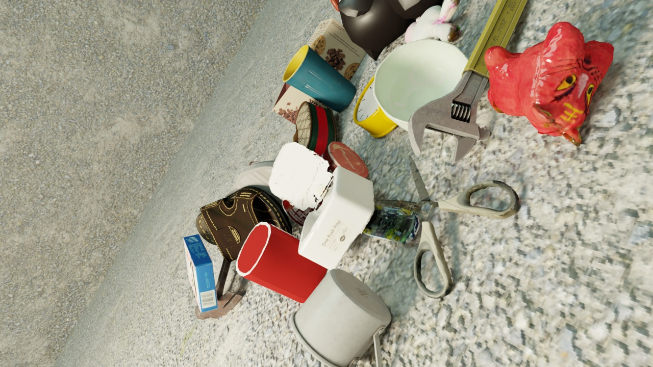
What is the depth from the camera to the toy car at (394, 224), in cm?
53.8
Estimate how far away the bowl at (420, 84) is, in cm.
57.4
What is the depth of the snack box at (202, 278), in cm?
84.9
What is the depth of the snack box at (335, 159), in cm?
69.2
